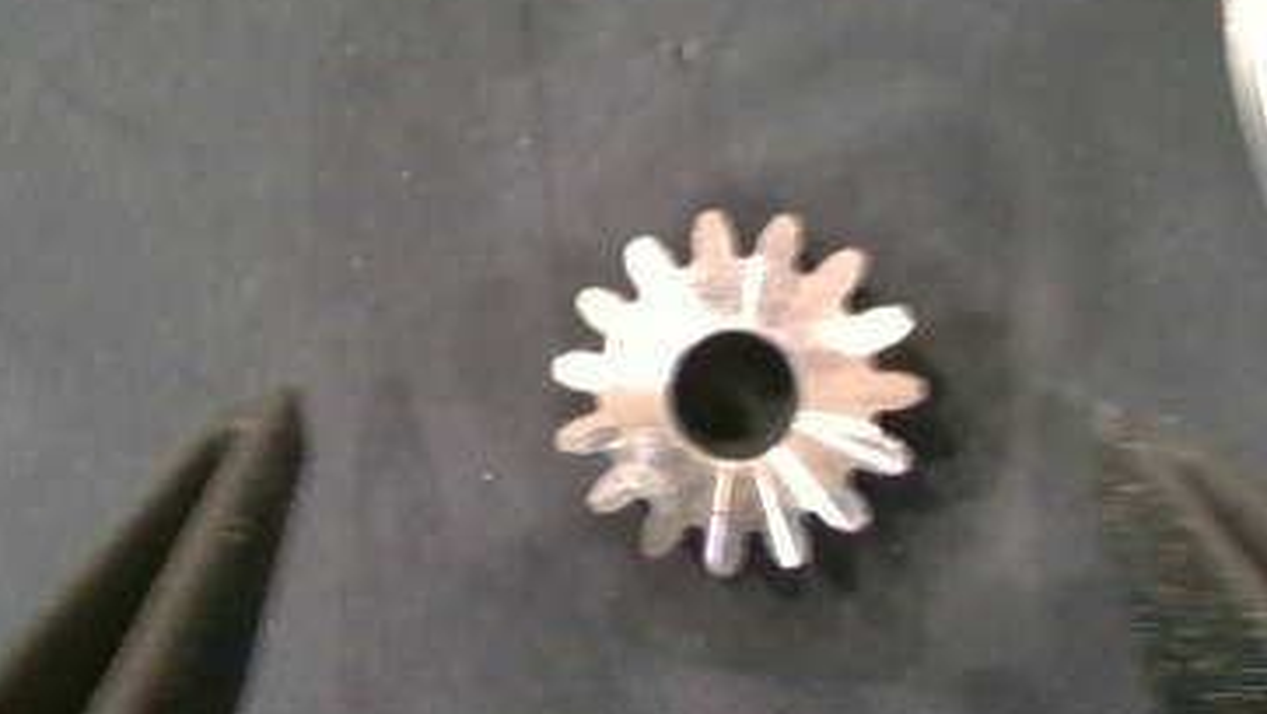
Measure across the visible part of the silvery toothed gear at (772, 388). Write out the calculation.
Real size ≈ 4.0 cm
Edge pixels: (597, 398), (919, 381)
Apparent size = √((919 - 597)² + (398 - 381)²) = 322 px
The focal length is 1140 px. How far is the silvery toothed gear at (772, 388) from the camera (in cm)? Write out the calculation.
Depth = focal length · real size / apparent size = 1140 · 4.0 / 322 = 14.2 cm
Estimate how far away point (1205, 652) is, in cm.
9.6
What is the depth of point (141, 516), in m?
0.10
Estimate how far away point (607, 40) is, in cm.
15.0
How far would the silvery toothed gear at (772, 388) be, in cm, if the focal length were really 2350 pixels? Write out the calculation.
Depth = focal length · real size / apparent size = 2350 · 4.0 / 322 = 29.2 cm
